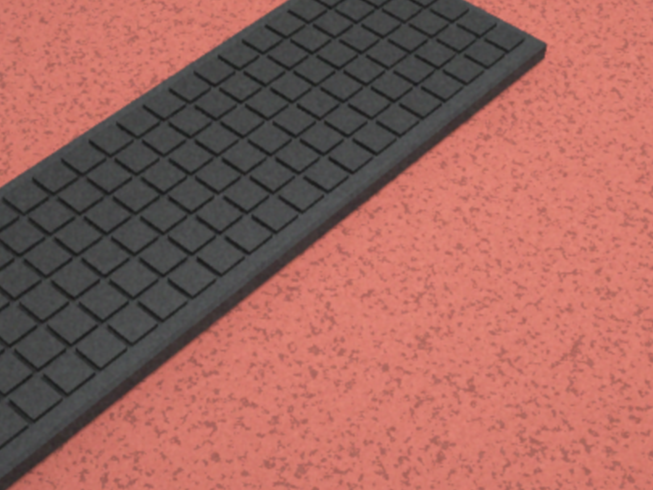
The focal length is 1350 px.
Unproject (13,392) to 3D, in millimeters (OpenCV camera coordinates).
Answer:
(-134, 63, 570)

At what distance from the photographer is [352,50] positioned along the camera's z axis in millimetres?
737

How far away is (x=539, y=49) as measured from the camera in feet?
2.480

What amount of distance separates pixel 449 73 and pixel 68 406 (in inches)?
11.37

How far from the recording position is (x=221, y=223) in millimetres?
642

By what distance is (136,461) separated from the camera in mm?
568

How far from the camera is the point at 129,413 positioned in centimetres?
58.4

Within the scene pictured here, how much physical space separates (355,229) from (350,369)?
0.286ft

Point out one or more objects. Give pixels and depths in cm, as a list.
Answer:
- keyboard (129, 242): 62.9 cm

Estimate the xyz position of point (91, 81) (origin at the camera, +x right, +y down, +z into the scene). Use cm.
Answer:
(-12.9, -9.0, 73.2)

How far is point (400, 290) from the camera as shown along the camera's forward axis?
64.4 cm

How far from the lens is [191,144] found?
0.678 meters

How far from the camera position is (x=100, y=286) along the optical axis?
610 millimetres
